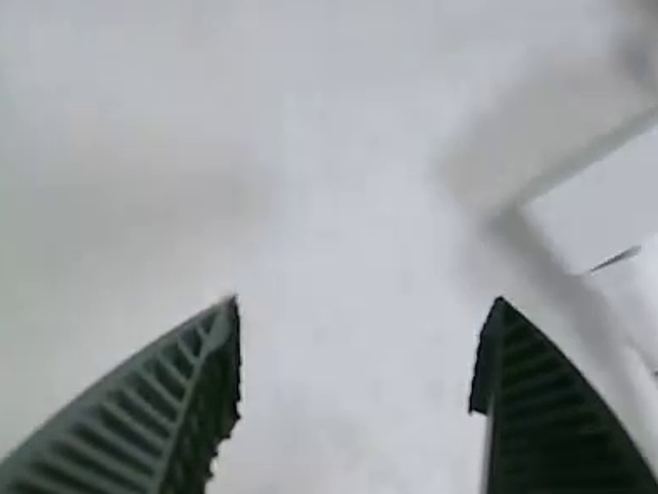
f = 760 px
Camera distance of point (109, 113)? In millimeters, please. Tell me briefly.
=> I'd say 211 mm.
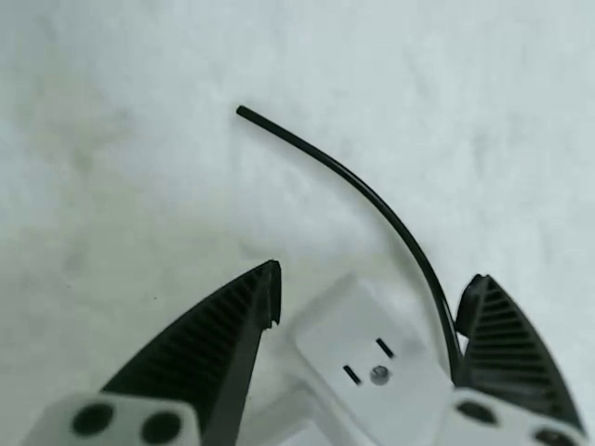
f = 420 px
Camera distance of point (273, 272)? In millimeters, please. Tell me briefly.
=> I'd say 125 mm.
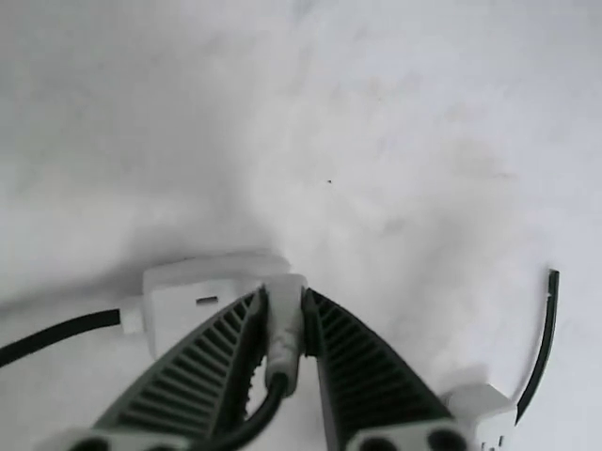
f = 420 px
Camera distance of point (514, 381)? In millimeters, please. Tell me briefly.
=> I'd say 242 mm.
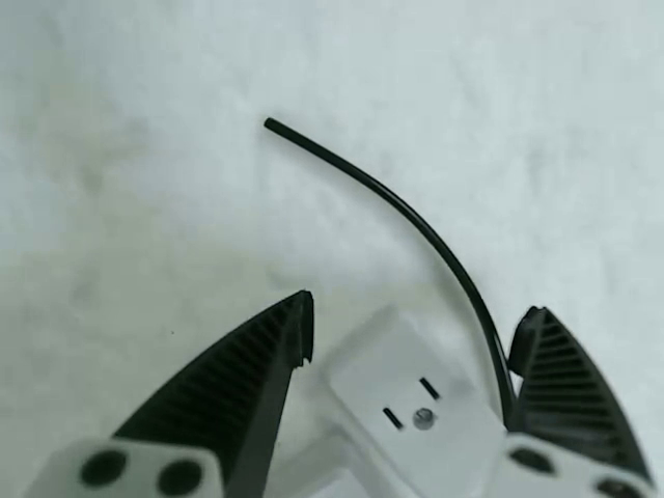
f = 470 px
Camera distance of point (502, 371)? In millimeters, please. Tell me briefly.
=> I'd say 138 mm.
